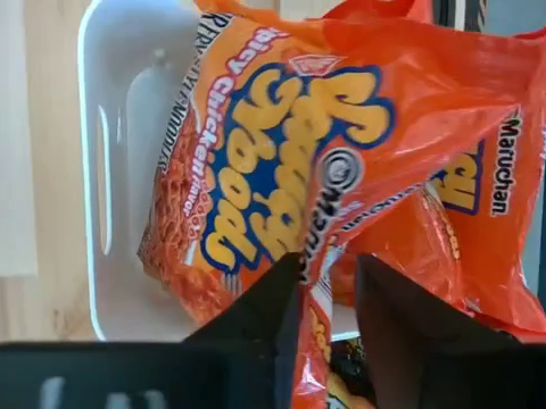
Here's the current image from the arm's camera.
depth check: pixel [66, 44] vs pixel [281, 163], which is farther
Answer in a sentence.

For pixel [66, 44] versus pixel [281, 163], the deeper object is pixel [66, 44].

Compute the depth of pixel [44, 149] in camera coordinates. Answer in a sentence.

Seen from the camera, pixel [44, 149] lies at a depth of 0.193m.

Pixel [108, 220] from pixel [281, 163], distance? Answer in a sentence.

From pixel [108, 220] to pixel [281, 163] it is 0.139m.

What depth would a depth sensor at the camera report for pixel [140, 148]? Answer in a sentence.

The image puts pixel [140, 148] at a depth of 0.204m.

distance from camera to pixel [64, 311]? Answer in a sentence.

Pixel [64, 311] appears at a camera distance of 0.203m.

